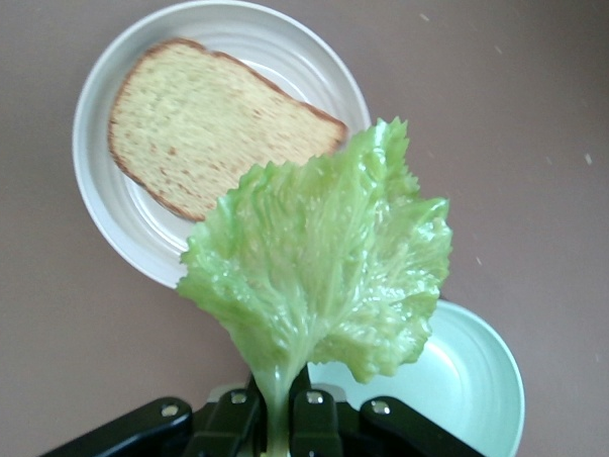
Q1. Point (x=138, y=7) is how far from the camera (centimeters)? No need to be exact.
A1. Depth: 27 cm.

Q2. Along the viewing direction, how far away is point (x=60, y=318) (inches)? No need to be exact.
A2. That's 11 in.

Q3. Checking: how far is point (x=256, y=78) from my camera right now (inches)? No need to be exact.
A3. Its depth is about 10 in.

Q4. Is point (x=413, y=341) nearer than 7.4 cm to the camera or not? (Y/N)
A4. N.

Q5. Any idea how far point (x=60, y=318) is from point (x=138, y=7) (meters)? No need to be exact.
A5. They're about 0.23 m apart.

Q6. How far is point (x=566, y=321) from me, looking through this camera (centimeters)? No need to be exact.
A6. Estimated at 33 cm.

